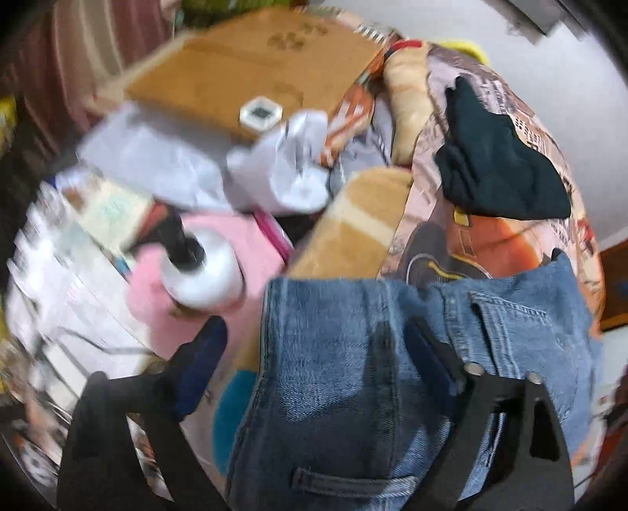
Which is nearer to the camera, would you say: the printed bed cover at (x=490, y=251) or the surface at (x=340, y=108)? printed bed cover at (x=490, y=251)
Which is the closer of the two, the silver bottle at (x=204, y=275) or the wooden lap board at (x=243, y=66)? silver bottle
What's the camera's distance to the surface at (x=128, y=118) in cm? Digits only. 30.2
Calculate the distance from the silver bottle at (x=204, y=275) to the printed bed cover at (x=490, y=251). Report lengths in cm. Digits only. 28.2
